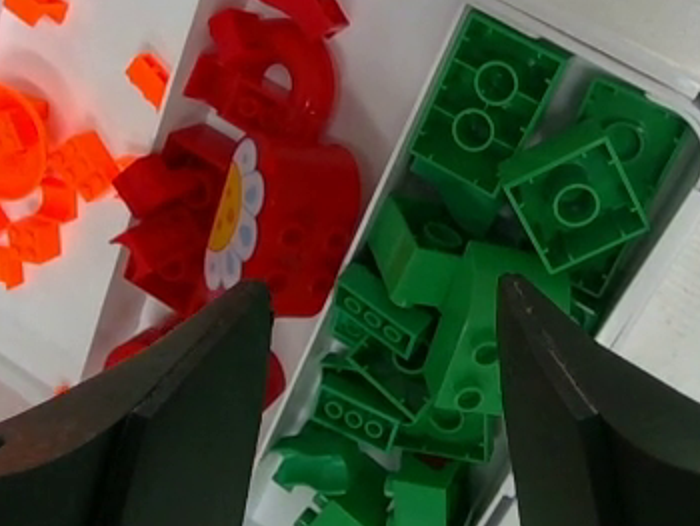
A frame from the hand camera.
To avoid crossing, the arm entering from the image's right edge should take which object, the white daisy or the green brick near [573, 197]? The green brick.
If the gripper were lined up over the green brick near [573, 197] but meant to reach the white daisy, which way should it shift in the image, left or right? Left.
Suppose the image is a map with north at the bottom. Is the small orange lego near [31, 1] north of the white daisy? No.
